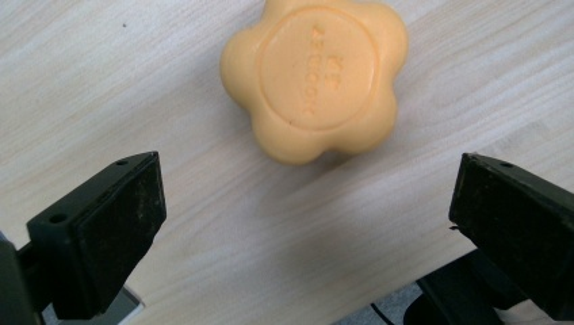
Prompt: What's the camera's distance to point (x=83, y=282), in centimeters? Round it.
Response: 6

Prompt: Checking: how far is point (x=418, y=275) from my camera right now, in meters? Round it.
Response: 0.14

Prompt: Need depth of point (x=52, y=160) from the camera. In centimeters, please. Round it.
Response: 14

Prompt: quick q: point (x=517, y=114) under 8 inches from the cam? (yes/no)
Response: Yes

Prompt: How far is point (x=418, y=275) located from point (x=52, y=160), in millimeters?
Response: 185

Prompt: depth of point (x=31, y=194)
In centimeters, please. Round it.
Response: 14

